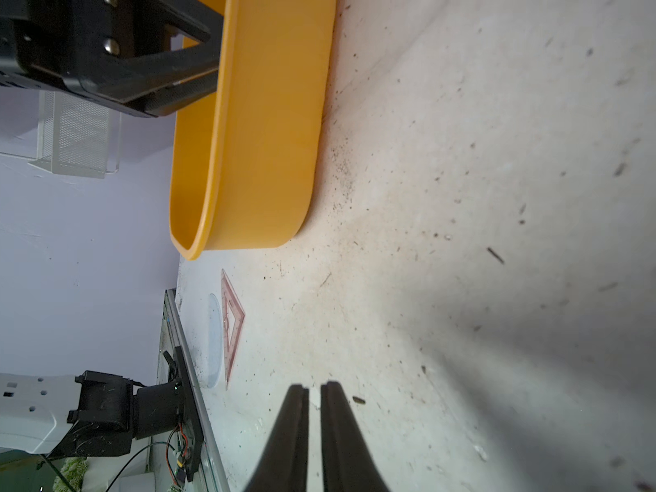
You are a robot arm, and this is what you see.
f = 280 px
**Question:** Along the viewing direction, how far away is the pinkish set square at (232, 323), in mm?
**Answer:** About 285 mm.

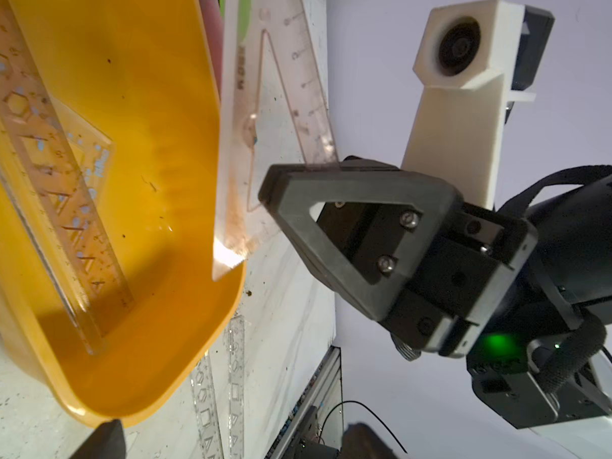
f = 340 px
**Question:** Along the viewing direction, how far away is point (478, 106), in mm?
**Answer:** About 178 mm.

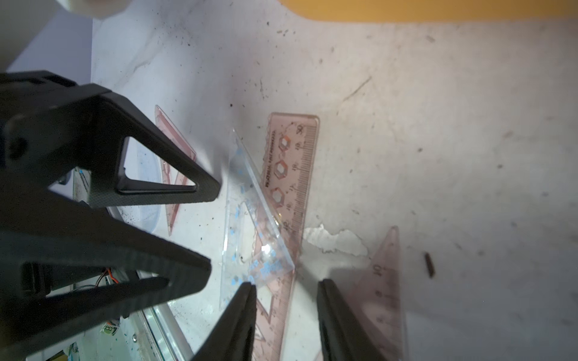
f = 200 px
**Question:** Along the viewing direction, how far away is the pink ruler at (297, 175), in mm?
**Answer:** About 105 mm.

